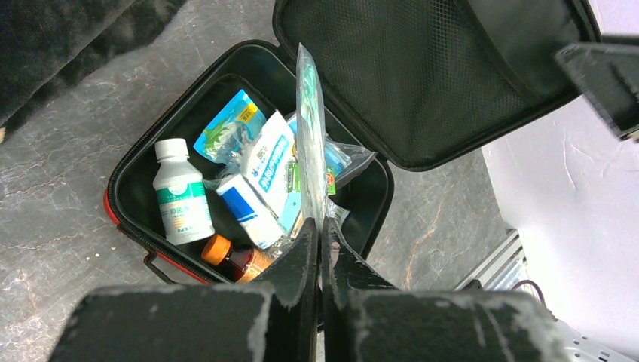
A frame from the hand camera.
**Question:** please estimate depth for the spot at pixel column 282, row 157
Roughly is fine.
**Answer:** It's roughly 38 cm from the lens.

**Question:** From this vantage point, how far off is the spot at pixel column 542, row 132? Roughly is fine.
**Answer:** Somewhere near 65 cm.

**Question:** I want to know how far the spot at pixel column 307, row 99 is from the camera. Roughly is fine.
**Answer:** Somewhere near 15 cm.

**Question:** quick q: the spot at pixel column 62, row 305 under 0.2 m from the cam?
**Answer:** nope

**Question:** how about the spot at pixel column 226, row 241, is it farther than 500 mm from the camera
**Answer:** nope

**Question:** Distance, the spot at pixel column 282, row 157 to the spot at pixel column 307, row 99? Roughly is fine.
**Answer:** I get 23 cm.

